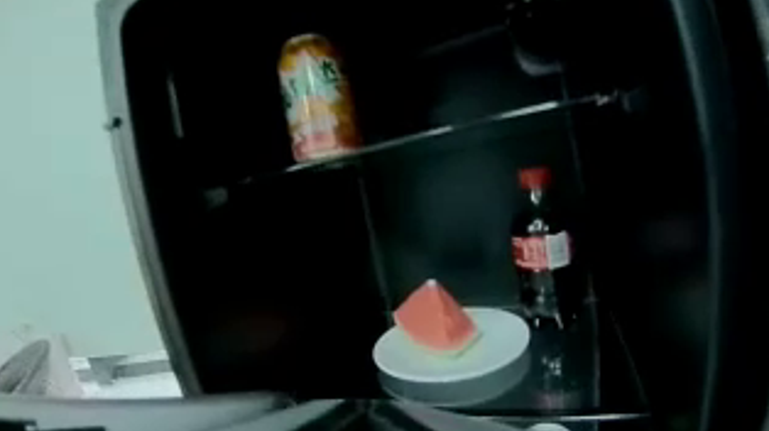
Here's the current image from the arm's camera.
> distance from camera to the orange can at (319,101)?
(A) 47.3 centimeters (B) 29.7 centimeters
B
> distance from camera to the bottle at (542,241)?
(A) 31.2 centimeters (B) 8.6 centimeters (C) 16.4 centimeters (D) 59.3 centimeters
A
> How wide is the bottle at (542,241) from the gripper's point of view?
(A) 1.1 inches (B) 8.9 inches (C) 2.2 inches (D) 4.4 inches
C
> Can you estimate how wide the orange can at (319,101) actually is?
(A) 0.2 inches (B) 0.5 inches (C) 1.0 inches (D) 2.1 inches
D
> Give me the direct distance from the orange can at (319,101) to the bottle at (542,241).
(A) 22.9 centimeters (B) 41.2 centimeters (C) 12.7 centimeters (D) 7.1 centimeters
A
